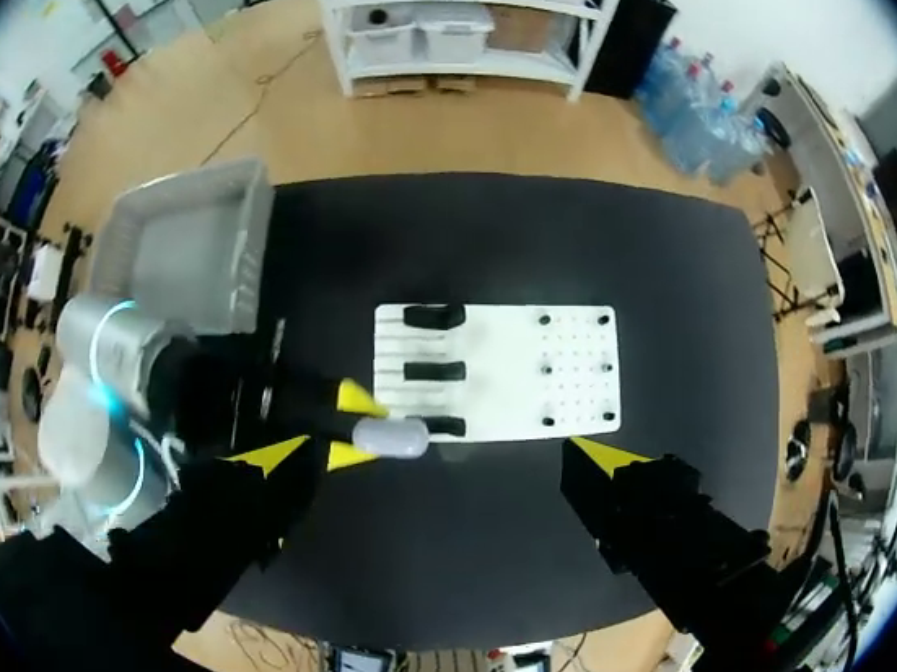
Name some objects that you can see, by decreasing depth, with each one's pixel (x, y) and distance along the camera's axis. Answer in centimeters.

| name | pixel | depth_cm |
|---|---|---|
| blue water bottle | [665, 67] | 111.9 |
| gray plastic bin | [189, 246] | 41.5 |
| white perforated board | [536, 371] | 38.9 |
| black handle | [440, 316] | 37.3 |
| black handle | [412, 370] | 36.1 |
| black handle | [437, 425] | 35.4 |

